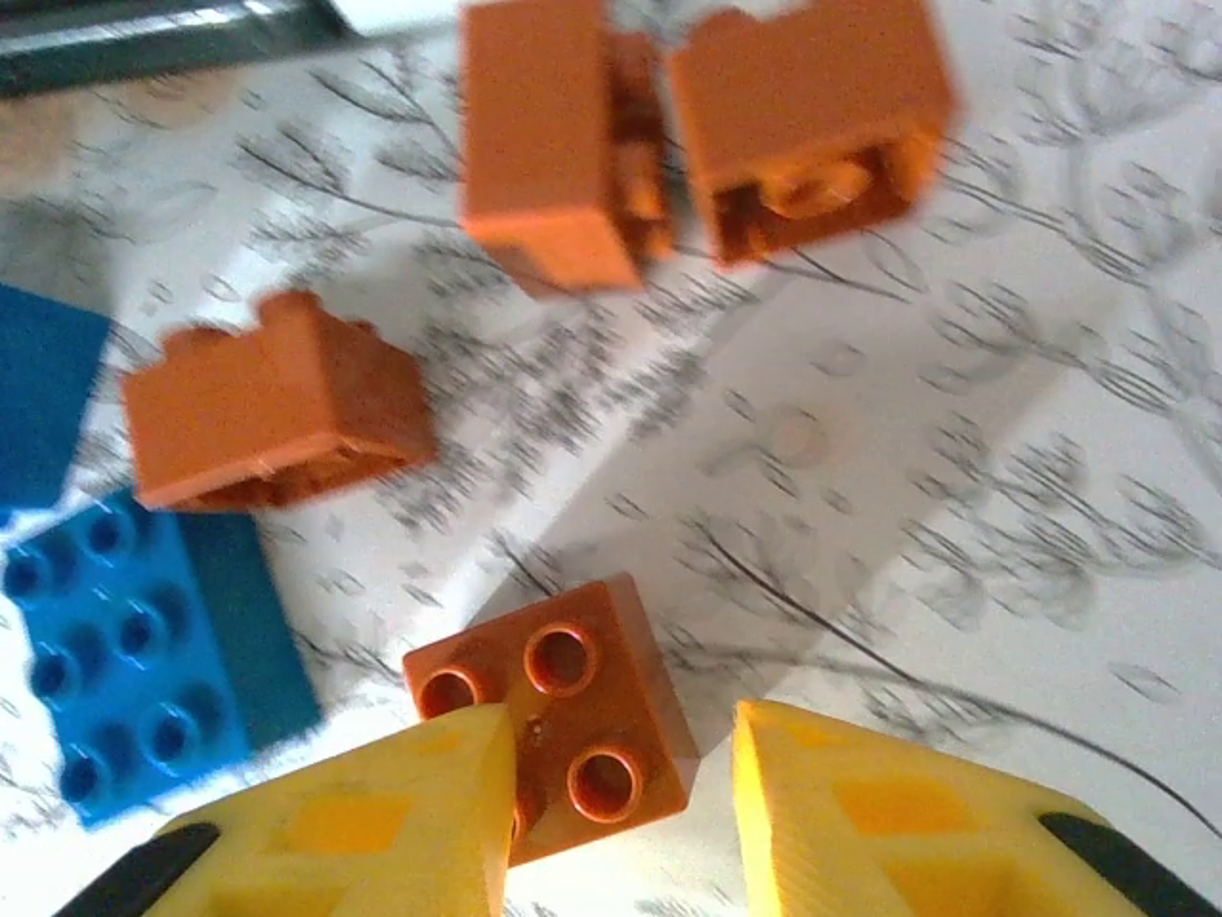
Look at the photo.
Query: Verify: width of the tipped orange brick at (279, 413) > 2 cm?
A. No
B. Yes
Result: B.
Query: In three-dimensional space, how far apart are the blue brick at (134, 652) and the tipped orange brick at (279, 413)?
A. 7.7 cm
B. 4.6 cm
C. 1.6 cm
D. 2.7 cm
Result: B.
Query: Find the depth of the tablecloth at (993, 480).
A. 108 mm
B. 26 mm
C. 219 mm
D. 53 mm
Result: A.
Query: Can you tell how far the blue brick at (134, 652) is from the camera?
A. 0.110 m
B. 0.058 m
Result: A.
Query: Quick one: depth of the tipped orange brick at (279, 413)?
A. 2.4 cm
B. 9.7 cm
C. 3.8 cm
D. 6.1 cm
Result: B.
